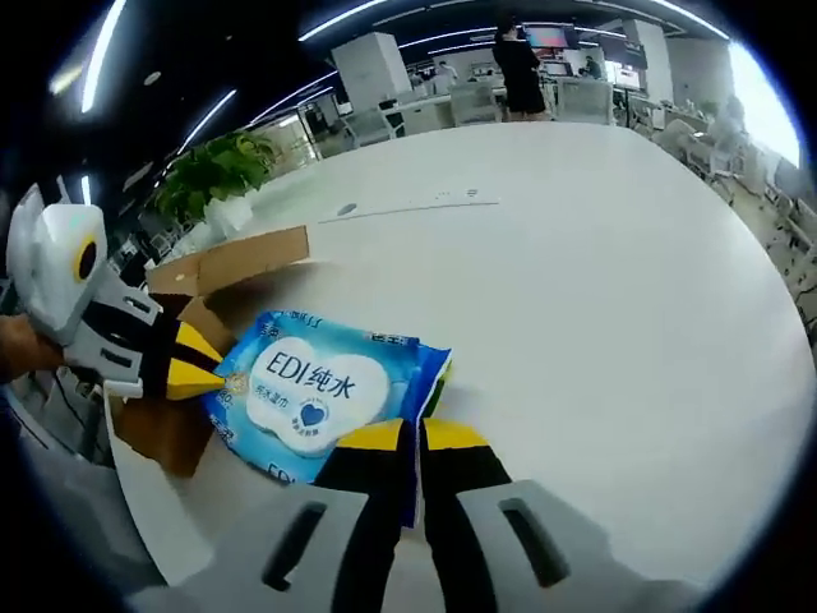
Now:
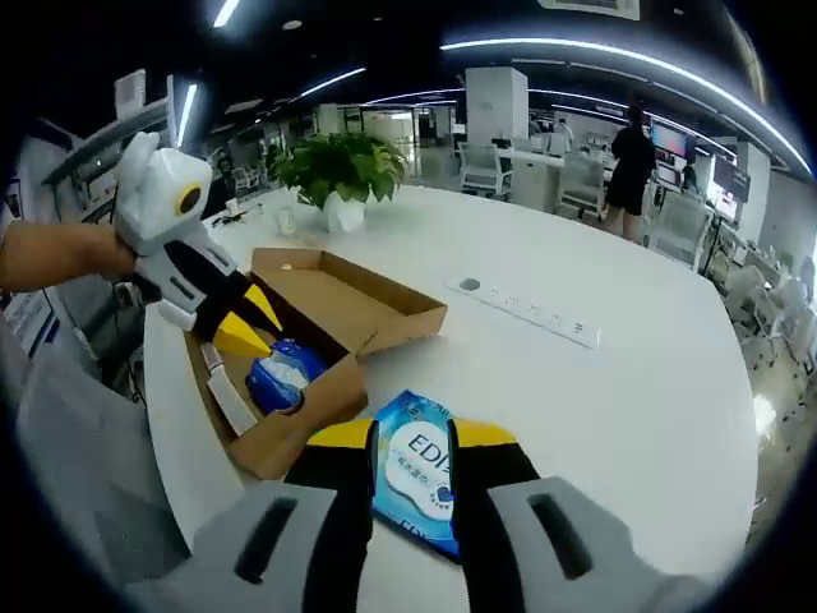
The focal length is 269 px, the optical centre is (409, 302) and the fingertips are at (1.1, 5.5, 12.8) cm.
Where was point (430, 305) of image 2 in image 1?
[286, 231]
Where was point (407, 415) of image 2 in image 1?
[269, 339]
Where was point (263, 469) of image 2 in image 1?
[164, 460]
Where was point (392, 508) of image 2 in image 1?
[259, 453]
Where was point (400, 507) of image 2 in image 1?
[264, 447]
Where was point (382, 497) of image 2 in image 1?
[249, 442]
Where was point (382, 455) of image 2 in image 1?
[244, 391]
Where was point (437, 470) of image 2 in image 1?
[298, 386]
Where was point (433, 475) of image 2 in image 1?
[294, 394]
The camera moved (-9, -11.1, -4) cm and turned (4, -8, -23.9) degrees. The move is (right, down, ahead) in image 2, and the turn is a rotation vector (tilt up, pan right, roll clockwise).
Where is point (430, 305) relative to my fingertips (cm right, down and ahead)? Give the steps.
In image 1: (286, 231)
Lens distortion: too large to triangulate
Depth by eye: about 37.1 cm
Right of the camera = (x - centre x) * depth / focal length = (430 - 409) * 37.1 / 269 = 2.9 cm
Down from the camera = (y - centre y) * depth / focal length = (305 - 302) * 37.1 / 269 = 0.4 cm
Offset = (right, down, depth) - fingertips = (2.9, 0.4, 37.1) - (1.1, 5.5, 12.8) = (1.8, -5.1, 24.3) cm
Between the fingers? no
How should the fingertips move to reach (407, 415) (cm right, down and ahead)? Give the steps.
In image 1: (269, 339)
Lens distortion: too large to triangulate
Depth by eye: about 24.9 cm
Right of the camera: about -0.2 cm
Down from the camera: about 11.2 cm
Offset = (right, down, depth) - fingertips = (-0.2, 11.2, 24.9) - (1.1, 5.5, 12.8) = (-1.3, 5.7, 12.1) cm
Between the fingers? no
